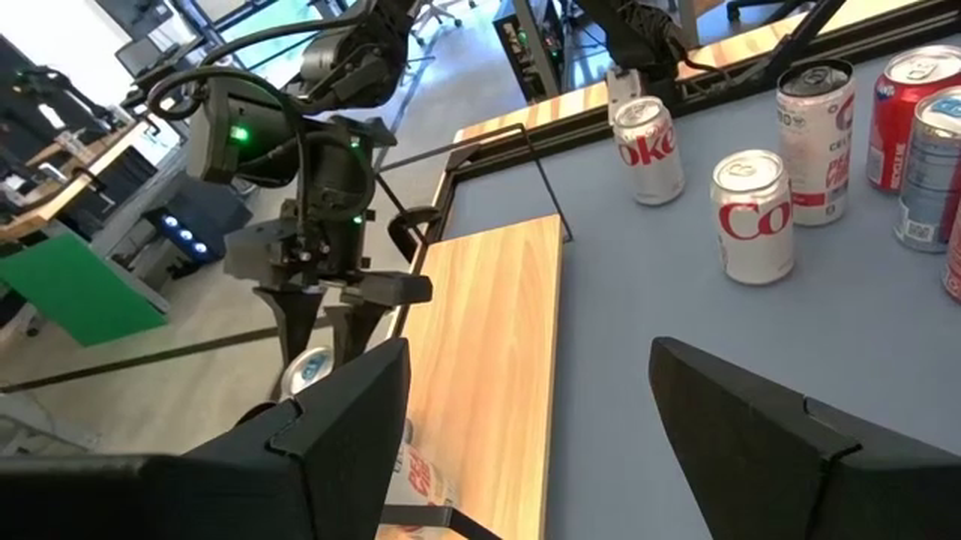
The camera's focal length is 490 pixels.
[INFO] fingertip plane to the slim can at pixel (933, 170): 11 inches.
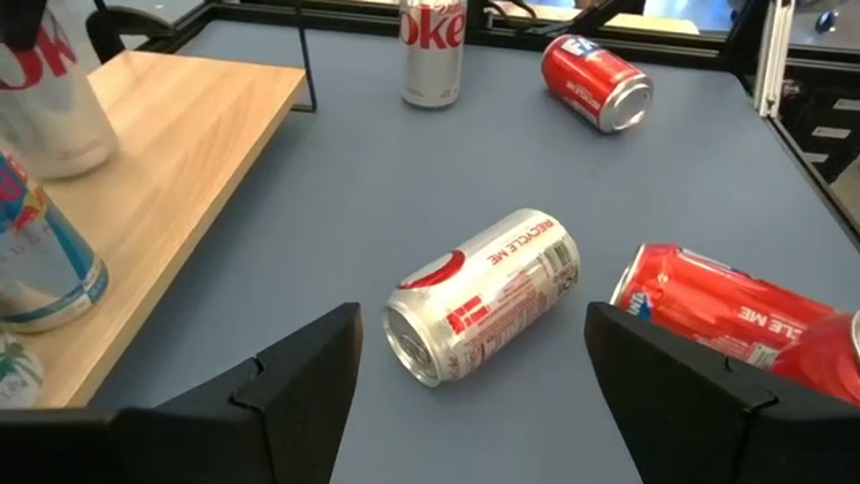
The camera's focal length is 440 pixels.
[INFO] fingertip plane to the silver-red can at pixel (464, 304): 4 inches.
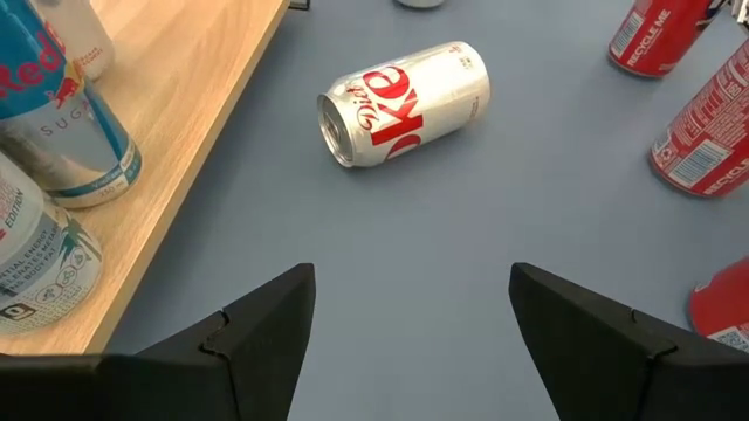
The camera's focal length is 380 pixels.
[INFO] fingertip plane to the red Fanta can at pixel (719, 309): 3 inches.
